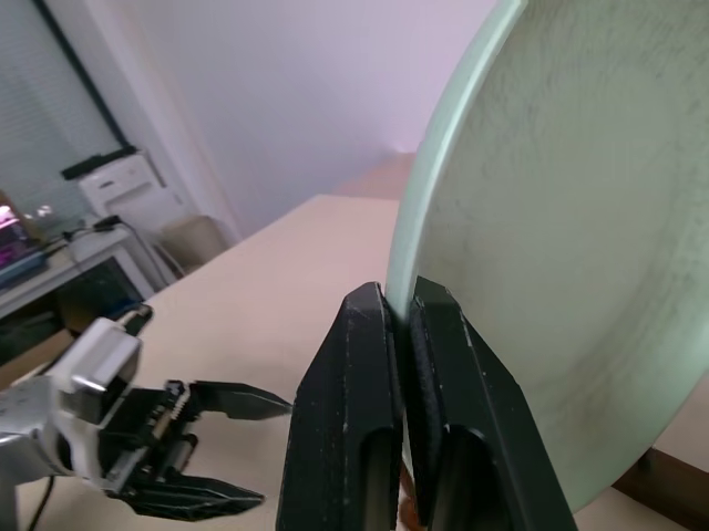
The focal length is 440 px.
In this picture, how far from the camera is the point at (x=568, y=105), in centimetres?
The camera is 11.1 cm from the point at (x=568, y=105).
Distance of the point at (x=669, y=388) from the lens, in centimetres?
Close to 17.1 cm.
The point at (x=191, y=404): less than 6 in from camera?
No
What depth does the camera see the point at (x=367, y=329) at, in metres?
Around 0.071 m.
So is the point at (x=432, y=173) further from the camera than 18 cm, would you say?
No
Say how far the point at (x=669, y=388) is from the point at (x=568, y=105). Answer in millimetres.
About 130 mm apart.
